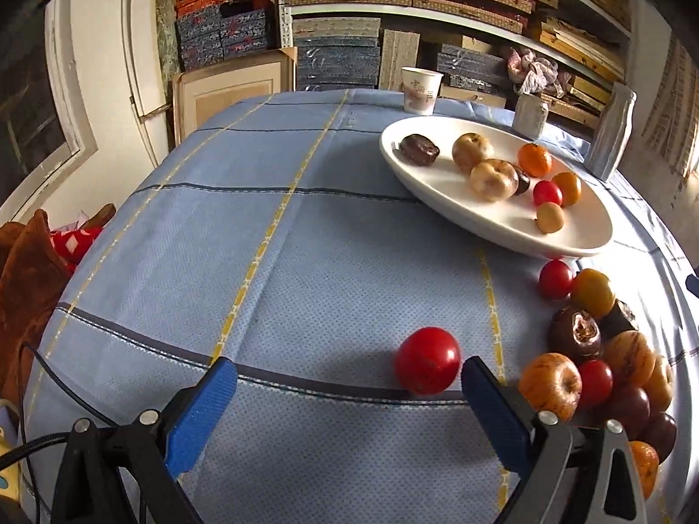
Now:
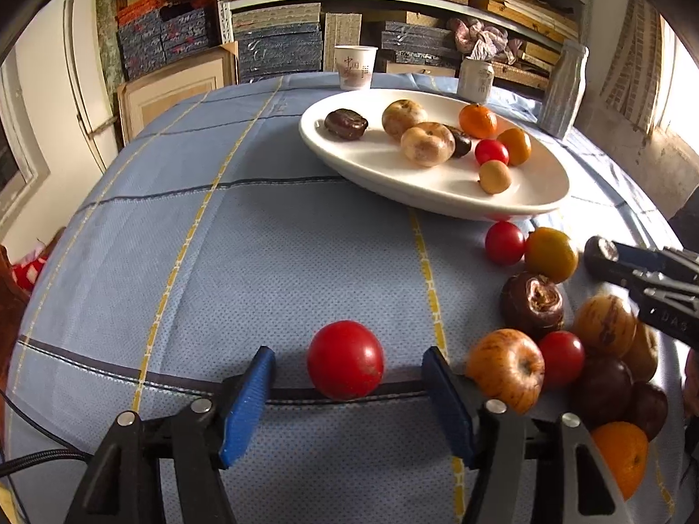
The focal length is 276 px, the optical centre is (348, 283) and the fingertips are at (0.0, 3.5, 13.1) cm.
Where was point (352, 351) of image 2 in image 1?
[440, 354]
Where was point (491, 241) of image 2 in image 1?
[545, 276]
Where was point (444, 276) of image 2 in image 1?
[504, 303]
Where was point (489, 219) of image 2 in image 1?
[544, 257]
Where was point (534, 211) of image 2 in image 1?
[584, 254]
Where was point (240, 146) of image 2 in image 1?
[314, 154]
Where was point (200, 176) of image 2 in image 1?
[275, 177]
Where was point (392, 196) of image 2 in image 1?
[463, 225]
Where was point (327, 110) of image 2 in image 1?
[403, 134]
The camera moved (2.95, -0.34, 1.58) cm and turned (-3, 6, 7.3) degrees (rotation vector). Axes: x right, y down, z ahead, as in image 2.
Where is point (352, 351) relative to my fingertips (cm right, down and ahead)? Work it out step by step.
In image 1: (440, 354)
Lens distortion: too large to triangulate
Depth ≈ 9.8 cm
Right of the camera = (x - centre x) · depth / focal length = (352 - 348) · 9.8 / 276 = 0.1 cm
Down from the camera = (y - centre y) · depth / focal length = (351 - 283) · 9.8 / 276 = 2.4 cm
Offset = (right, down, depth) - fingertips = (0.1, 2.4, 9.8) - (0.0, 3.5, 13.1) = (0.1, -1.1, -3.3) cm
Is that point where the fingertips would close? no
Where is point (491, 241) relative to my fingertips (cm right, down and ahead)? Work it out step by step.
In image 1: (545, 276)
Lens distortion: too large to triangulate
Depth ≈ 15.0 cm
Right of the camera ≈ 8.7 cm
Down from the camera ≈ -2.6 cm
Offset = (right, down, depth) - fingertips = (8.7, -2.6, 15.0) - (0.0, 3.5, 13.1) = (8.7, -6.1, 1.9) cm
Is that point where the fingertips would close? no
